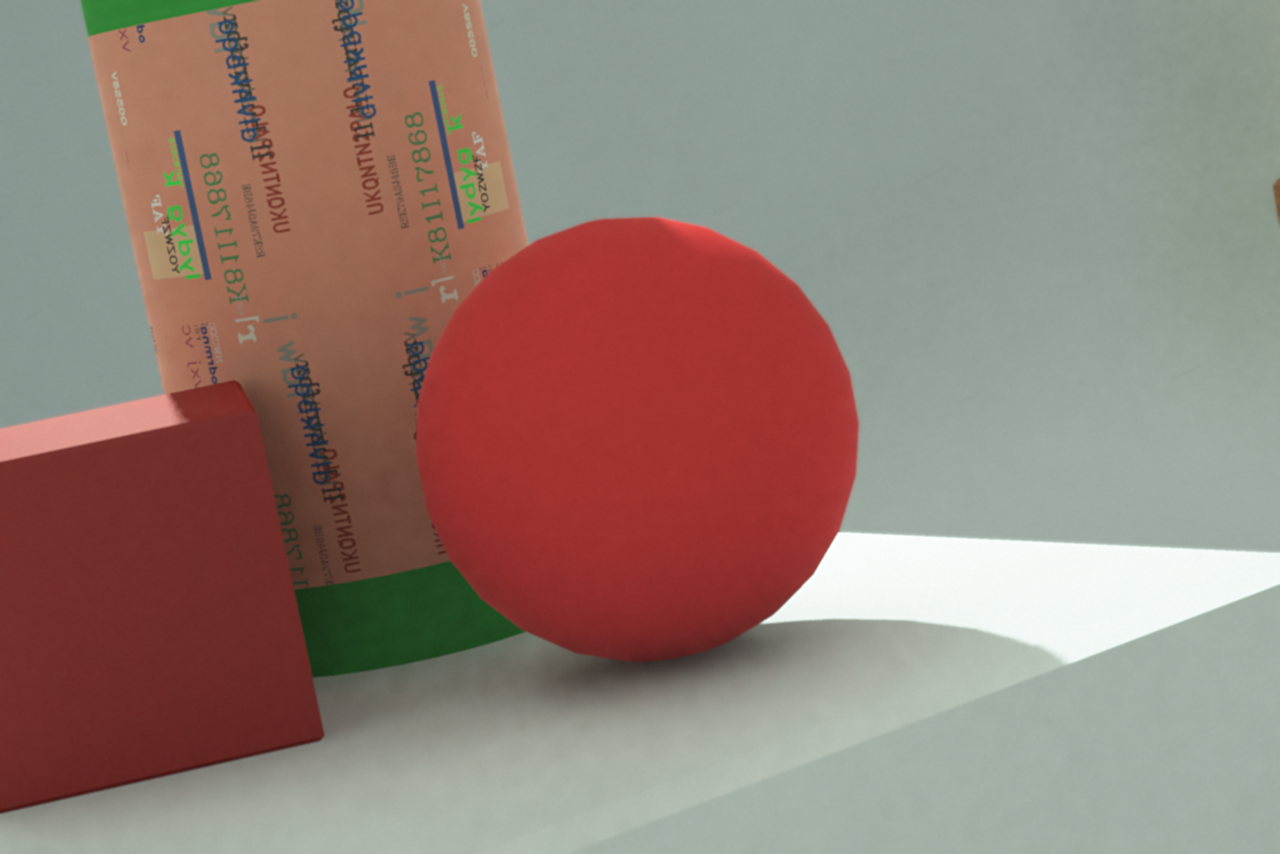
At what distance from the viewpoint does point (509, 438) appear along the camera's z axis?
44.6cm

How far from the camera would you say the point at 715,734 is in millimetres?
422

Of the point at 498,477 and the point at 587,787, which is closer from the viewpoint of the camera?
the point at 587,787

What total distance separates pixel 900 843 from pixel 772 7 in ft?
12.62

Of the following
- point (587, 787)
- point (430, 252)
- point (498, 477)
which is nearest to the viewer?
point (587, 787)

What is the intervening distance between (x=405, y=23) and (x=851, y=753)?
0.532 feet

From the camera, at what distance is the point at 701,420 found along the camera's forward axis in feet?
1.45

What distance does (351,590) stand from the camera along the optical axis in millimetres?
509

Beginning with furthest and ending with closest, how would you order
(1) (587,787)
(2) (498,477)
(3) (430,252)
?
(3) (430,252), (2) (498,477), (1) (587,787)

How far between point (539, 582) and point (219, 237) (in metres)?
0.09

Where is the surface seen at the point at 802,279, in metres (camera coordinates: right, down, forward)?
(0.220, -0.200, 4.262)

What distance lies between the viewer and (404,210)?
0.50m

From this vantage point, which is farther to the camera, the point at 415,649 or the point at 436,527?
the point at 415,649

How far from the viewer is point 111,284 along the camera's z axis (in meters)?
4.79

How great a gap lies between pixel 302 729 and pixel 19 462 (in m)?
0.06

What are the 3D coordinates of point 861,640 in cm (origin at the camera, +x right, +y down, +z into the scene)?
(3.3, 3.1, 46.2)

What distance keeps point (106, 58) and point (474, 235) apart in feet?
0.22

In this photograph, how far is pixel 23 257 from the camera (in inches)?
190.96

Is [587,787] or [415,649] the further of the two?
[415,649]

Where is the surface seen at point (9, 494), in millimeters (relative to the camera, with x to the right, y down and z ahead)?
(-91, 10, 453)

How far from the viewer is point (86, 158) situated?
15.608ft

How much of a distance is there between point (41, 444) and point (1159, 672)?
0.17 meters

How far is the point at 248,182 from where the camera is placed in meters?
0.50
